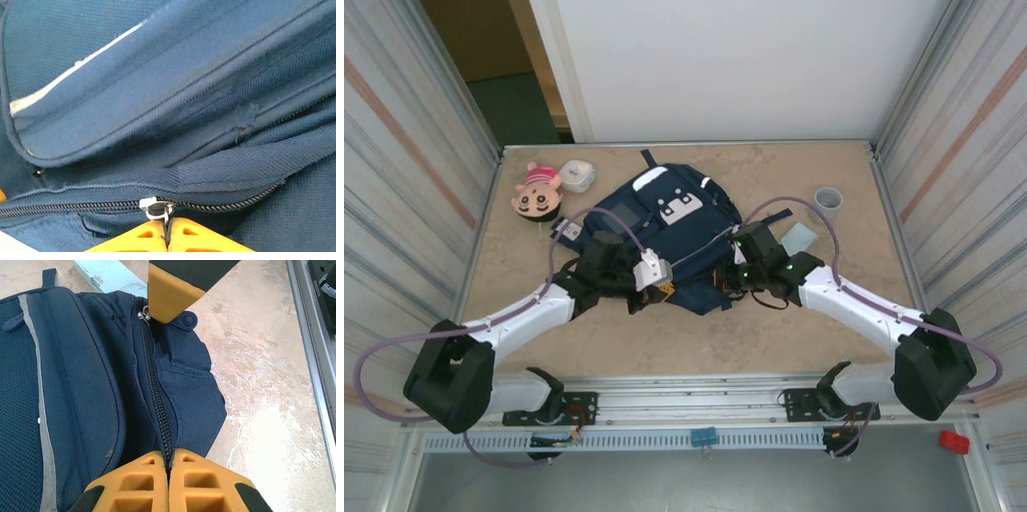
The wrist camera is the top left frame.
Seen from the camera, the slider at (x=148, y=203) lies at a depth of 0.09 metres.
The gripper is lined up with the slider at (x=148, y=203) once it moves 0.01 metres to the left and 0.01 metres up.
